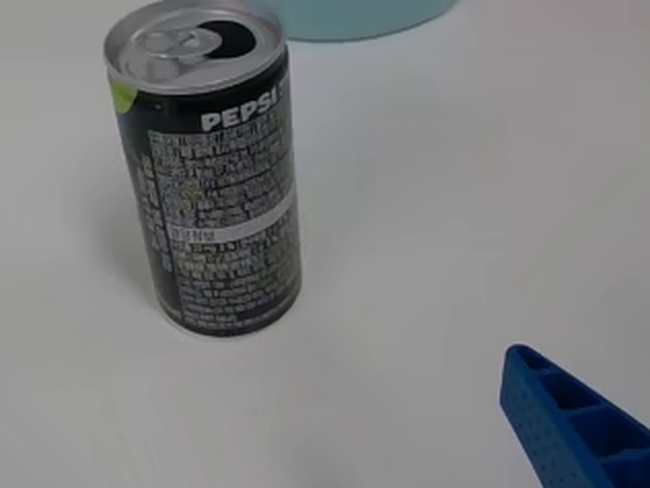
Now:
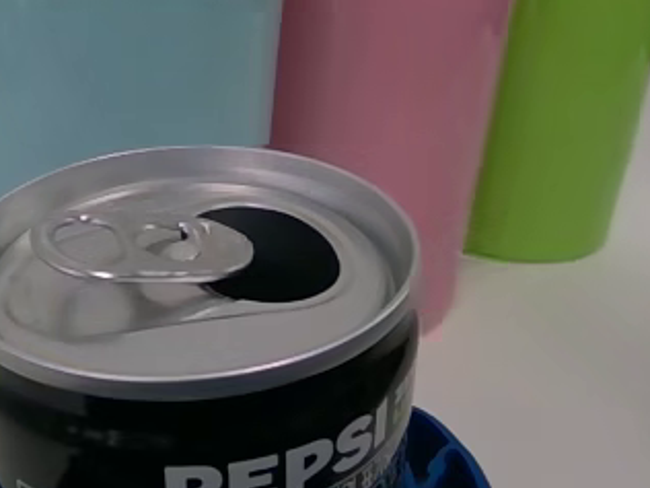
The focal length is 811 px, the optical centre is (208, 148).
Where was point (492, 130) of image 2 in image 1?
out of view
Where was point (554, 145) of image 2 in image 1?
out of view
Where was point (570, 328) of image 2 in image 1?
out of view
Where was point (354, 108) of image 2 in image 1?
out of view
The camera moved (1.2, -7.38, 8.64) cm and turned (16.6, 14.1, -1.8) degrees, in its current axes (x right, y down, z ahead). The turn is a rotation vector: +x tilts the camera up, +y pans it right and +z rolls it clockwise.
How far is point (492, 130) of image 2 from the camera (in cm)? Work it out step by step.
In image 1: out of view, so can't triangulate
Depth ≈ 48.7 cm
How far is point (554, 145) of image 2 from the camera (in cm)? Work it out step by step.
In image 1: out of view, so can't triangulate
Depth ≈ 47.9 cm
